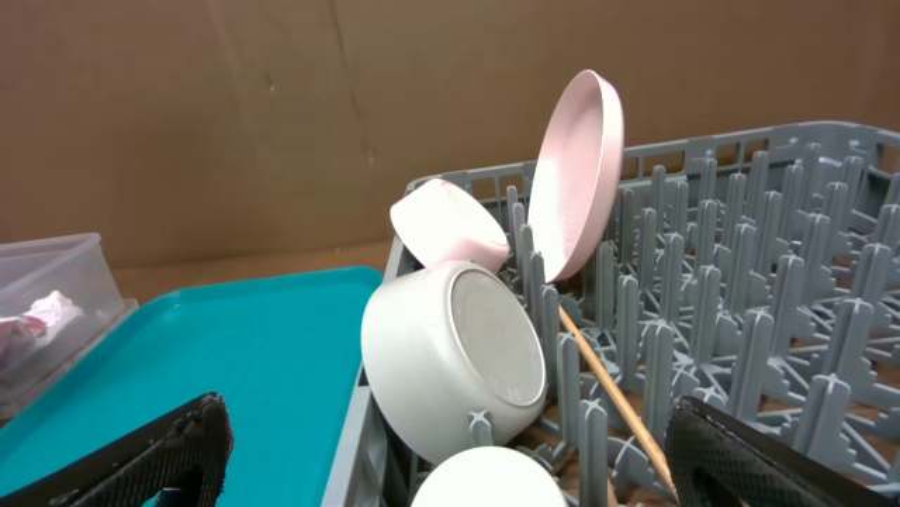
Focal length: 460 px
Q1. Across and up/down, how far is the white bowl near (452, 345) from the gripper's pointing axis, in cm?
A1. Right: 0.2cm, down: 6.0cm

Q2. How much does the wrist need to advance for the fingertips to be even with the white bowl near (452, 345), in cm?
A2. Approx. 10.7cm

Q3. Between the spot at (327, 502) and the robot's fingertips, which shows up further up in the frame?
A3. The robot's fingertips

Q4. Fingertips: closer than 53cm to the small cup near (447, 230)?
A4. Yes

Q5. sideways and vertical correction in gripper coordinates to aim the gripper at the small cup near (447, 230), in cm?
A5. Left: 0.1cm, down: 6.9cm

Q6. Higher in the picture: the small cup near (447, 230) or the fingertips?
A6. The small cup near (447, 230)

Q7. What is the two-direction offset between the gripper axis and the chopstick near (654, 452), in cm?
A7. Right: 10.9cm, down: 12.3cm

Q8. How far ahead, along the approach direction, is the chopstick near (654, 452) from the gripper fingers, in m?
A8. Approx. 0.101m

